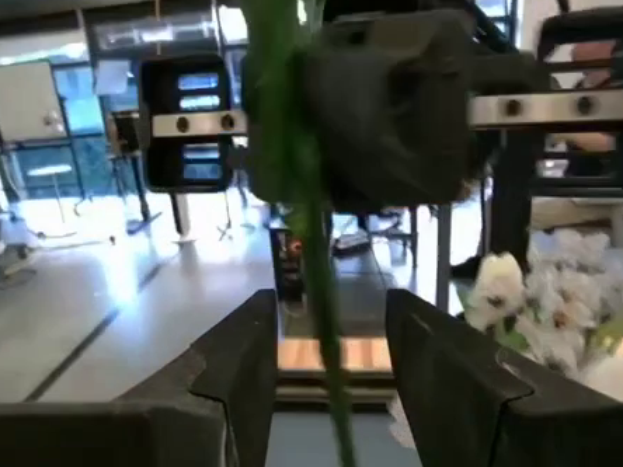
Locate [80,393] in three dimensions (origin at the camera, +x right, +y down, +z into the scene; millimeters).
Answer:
(-1048, 726, 2000)

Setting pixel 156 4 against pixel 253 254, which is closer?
pixel 253 254

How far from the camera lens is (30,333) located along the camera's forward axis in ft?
8.390

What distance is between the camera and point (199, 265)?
336.3cm

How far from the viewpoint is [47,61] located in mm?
4189

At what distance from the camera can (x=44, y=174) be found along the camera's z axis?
4.348 metres

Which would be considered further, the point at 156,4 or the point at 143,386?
the point at 156,4

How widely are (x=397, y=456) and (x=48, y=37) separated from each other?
16.204 ft

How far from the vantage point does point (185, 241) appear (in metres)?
3.905

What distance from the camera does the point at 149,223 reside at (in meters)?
4.258

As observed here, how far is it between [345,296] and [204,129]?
235.3 cm

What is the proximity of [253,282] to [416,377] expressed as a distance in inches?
117.49

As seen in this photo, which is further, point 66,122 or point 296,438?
point 66,122

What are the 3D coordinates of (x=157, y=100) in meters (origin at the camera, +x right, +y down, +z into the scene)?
(-0.061, -0.052, 0.176)

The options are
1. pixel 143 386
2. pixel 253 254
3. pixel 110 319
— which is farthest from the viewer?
pixel 253 254

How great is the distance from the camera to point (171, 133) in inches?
6.94

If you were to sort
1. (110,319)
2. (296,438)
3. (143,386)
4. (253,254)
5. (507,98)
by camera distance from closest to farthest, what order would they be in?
(143,386) → (507,98) → (296,438) → (110,319) → (253,254)

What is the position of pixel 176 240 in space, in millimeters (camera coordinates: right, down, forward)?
(-1194, 62, 3947)

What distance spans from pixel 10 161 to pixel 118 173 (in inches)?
42.07

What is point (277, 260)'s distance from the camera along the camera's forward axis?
2602 millimetres

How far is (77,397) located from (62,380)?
0.615 feet

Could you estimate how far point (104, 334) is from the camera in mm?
2497

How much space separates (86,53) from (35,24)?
1.679ft
